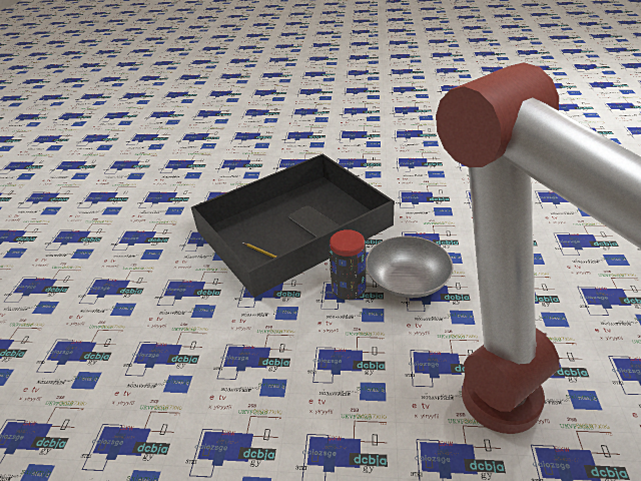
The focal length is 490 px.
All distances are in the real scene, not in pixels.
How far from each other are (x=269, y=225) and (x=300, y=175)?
0.20 m

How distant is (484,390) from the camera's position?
77.5 cm

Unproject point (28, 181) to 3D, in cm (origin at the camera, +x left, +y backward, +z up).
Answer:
(89.1, -149.7, 17.9)

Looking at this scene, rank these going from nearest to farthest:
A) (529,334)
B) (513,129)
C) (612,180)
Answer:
(612,180)
(513,129)
(529,334)

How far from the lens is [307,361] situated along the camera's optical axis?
0.93 m

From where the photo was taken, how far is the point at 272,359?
3.066 ft

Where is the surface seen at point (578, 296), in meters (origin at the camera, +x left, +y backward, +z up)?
(-0.532, -1.012, -0.115)

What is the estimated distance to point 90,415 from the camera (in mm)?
864

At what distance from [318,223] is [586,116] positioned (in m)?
1.02

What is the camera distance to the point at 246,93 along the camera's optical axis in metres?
1.92

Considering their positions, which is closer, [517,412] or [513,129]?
[513,129]

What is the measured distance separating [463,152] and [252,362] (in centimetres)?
56.3

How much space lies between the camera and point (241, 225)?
1.26 meters

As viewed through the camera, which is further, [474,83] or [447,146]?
[447,146]

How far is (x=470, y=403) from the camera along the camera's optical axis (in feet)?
2.65

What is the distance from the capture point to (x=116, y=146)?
1.64 m

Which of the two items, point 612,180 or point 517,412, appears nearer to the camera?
point 612,180

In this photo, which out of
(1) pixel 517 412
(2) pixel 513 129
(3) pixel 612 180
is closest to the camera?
(3) pixel 612 180

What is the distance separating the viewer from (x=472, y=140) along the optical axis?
0.58m

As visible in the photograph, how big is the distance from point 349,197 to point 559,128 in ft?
2.69

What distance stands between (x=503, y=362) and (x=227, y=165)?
3.397ft

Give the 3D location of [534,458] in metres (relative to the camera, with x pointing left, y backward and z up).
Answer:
(-0.332, -0.761, -0.338)

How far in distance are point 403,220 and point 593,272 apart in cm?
43.8
